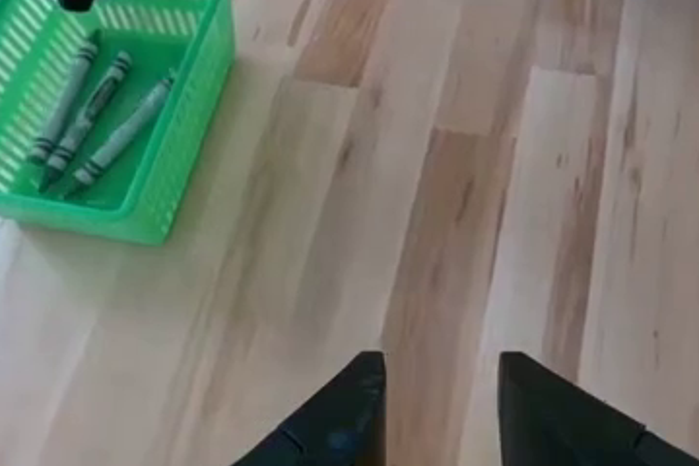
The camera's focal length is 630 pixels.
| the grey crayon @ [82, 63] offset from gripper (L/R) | left 18.3 centimetres |
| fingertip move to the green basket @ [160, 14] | left 13.6 centimetres, up 7.2 centimetres and forward 27.1 centimetres |
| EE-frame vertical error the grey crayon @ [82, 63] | up 4.8 centimetres |
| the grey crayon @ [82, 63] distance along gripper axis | 27.1 centimetres |
